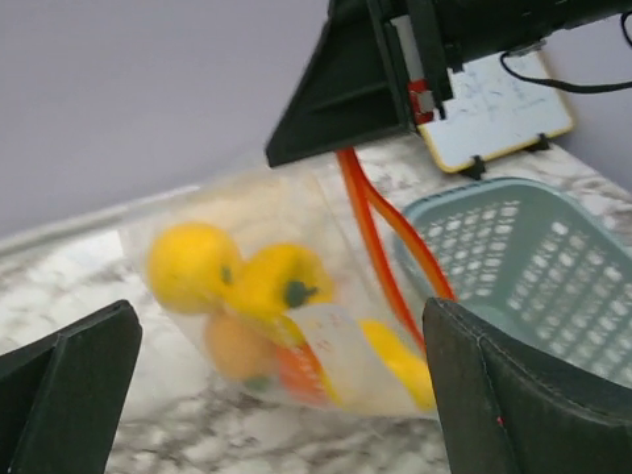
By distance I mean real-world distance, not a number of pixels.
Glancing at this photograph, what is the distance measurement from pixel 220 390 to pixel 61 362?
0.442 metres

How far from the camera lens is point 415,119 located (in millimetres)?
241

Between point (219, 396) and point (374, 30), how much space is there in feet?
1.287

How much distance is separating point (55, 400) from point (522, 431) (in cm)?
8.4

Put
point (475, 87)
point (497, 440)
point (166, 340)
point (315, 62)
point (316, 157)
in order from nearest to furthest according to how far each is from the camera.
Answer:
point (497, 440)
point (315, 62)
point (316, 157)
point (166, 340)
point (475, 87)

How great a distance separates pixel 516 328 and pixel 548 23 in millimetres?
428

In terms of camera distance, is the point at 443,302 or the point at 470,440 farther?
the point at 443,302

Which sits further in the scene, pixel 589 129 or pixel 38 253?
pixel 589 129

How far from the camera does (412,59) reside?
0.233 meters

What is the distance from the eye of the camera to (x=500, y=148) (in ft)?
2.661

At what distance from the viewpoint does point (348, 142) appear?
26.1cm

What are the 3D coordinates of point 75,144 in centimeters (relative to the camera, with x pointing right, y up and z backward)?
(-29.5, 11.4, -62.6)

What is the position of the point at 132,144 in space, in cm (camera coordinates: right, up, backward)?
(-23.9, 12.0, -66.6)

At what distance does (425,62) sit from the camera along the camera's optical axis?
0.228 metres

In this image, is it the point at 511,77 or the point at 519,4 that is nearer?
the point at 519,4

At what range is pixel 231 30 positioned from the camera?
0.640m

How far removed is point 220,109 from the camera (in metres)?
0.705

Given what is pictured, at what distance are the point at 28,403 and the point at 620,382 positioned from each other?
533mm

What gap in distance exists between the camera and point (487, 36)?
0.768 ft

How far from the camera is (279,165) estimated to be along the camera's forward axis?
11.05 inches

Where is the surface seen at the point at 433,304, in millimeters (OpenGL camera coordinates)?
(33, -19, -144)

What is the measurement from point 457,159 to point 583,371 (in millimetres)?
717

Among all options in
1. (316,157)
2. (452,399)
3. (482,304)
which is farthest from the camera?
(482,304)
